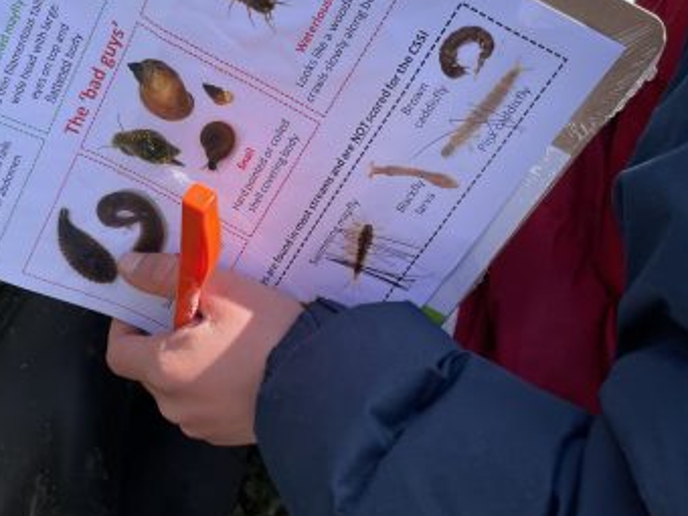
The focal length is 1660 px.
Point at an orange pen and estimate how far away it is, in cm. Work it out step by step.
Location: (197, 249)
Edge pixels: (185, 324), (205, 185)
Size in the image = sqrt((205 - 185)^2 + (324 - 185)^2) = 140 px
Physical size: about 5.0 cm
Depth = focal length * physical size / size in the image = 1660 * 5.0 / 140 = 59.3 cm
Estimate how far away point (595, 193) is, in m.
0.72
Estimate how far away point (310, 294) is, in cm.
63.4
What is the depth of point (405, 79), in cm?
57.5
